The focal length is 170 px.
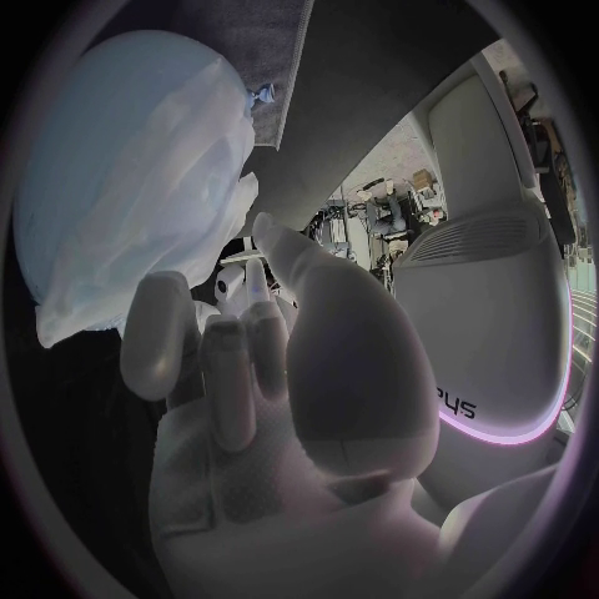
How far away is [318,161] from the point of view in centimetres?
27.3

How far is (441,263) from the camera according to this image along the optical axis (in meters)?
0.130

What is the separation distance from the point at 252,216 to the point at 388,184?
6.928 ft

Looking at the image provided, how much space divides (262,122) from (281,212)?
315 millimetres

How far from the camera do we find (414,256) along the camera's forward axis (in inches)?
7.80

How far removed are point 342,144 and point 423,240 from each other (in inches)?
7.20

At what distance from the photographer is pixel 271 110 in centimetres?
15.3

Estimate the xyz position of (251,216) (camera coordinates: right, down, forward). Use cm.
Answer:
(-12.8, -19.8, 47.1)

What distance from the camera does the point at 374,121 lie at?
177 millimetres

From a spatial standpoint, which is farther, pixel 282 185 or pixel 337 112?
pixel 282 185

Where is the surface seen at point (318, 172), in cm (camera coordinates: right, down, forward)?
(5.0, -20.9, 30.8)

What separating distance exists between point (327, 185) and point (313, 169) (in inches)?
3.09

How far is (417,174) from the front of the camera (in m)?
1.484

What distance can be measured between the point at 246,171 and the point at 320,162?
0.453ft

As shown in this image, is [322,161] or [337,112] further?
[322,161]

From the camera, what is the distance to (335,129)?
0.652ft

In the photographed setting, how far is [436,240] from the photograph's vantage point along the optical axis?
0.608 feet

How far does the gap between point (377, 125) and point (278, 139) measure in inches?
5.92

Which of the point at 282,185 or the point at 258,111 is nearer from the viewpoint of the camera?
the point at 258,111

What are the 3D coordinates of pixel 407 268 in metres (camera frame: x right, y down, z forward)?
(0.140, -0.030, 0.180)

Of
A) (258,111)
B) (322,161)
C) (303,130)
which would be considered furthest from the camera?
(322,161)

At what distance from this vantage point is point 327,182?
35.0 cm

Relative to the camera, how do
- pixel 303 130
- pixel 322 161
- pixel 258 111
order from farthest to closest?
pixel 322 161 → pixel 303 130 → pixel 258 111
